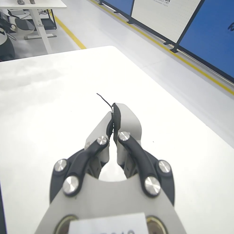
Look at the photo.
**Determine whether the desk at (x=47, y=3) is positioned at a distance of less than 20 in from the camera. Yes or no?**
no

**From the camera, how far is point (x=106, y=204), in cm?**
about 5.4 cm

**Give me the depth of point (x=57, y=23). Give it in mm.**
about 1927 mm

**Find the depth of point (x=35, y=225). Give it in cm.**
about 20.0 cm

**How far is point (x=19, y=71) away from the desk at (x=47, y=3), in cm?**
about 109.5 cm

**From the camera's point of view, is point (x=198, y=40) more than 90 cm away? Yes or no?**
yes

